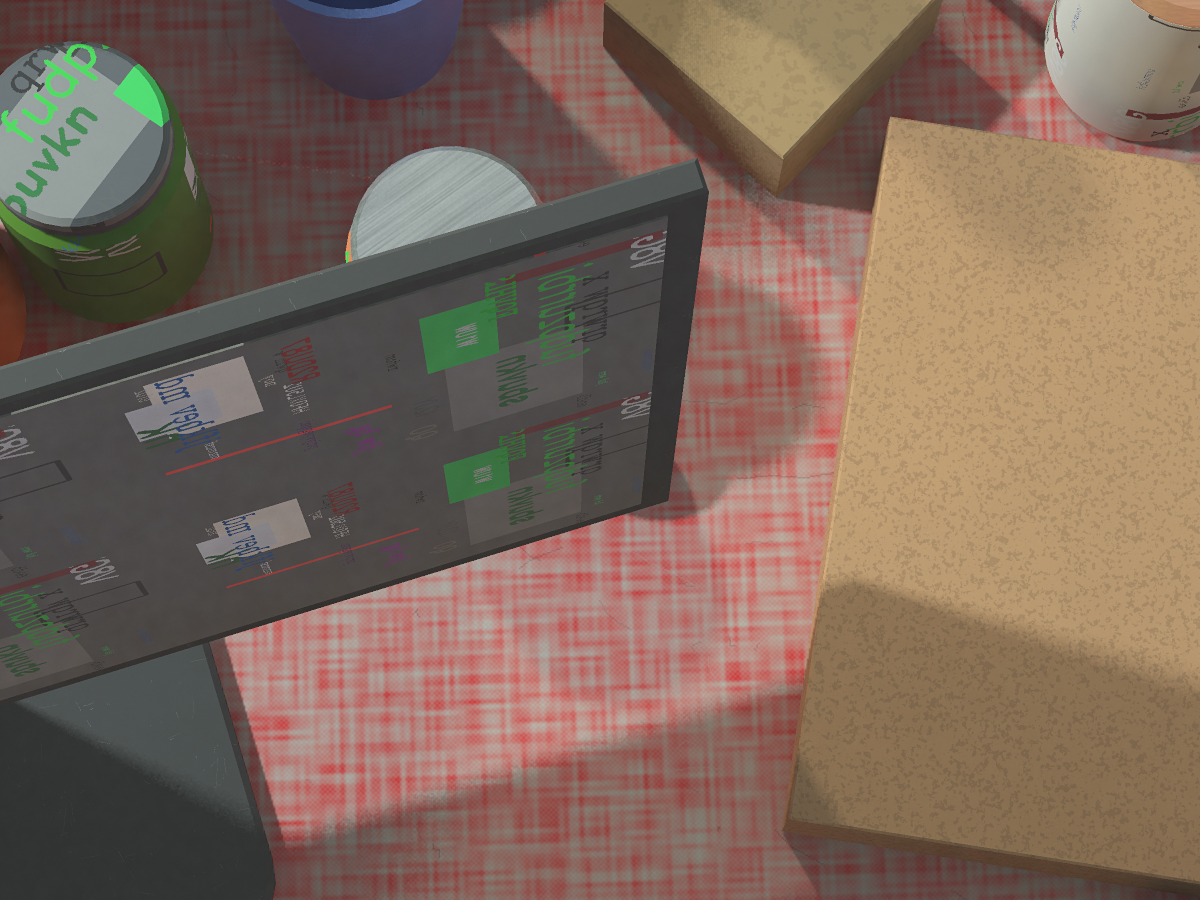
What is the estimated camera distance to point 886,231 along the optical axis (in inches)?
44.46

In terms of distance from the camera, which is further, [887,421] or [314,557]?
[887,421]

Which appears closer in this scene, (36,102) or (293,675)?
(36,102)

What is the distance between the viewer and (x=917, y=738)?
1.093 meters

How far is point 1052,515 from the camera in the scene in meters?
1.109

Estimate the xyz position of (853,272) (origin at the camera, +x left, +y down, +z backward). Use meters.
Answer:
(-0.085, -0.059, -1.163)

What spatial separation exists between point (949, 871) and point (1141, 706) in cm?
8.3

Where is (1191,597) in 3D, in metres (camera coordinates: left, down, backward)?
(-0.188, 0.047, -1.104)

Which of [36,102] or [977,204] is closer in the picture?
[36,102]

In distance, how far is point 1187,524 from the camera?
1109mm

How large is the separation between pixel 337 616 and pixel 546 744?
80 millimetres

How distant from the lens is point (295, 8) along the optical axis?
1069mm

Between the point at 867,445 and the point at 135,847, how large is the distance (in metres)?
0.266

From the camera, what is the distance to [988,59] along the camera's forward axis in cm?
118.0

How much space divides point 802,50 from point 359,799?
0.282 m

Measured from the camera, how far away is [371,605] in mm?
1137

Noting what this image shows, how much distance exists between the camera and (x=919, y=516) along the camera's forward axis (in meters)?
1.109

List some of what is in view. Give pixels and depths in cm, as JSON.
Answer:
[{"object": "jar", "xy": [100, 183], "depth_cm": 105.1}]
